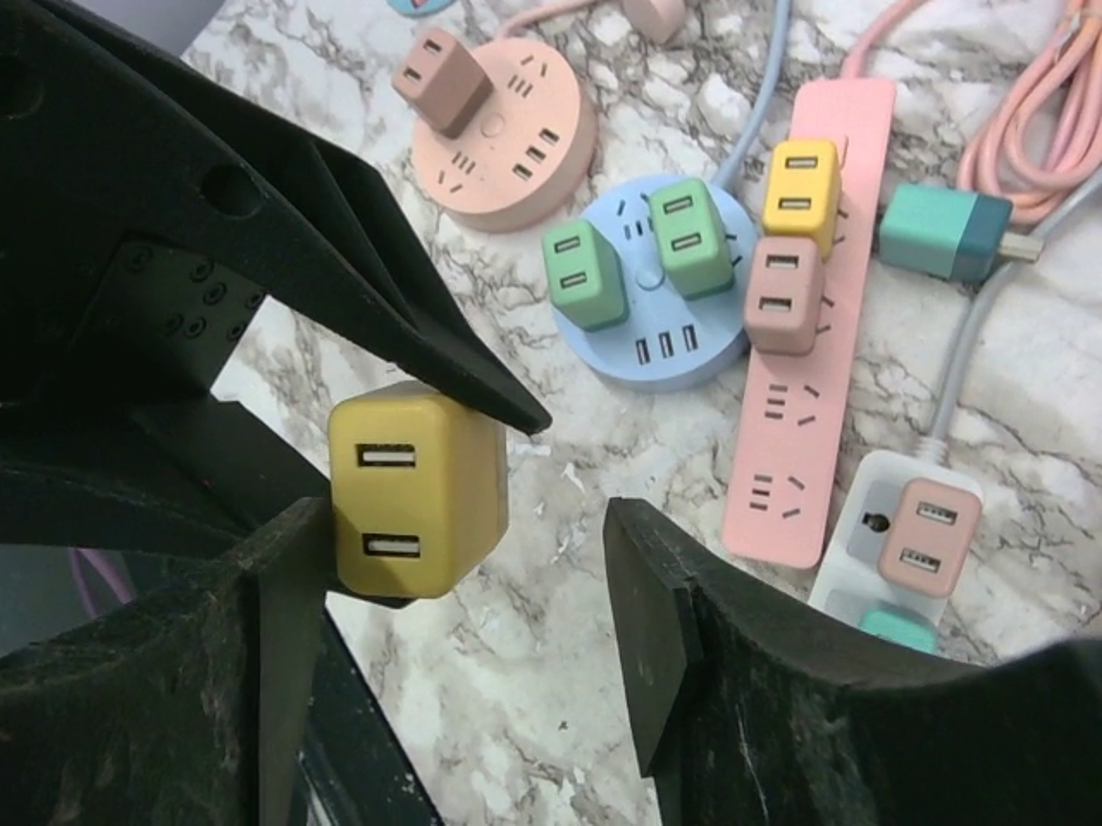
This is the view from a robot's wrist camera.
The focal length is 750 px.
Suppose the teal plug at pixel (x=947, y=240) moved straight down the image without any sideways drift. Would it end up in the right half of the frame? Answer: yes
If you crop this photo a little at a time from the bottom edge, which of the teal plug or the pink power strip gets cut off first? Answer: the pink power strip
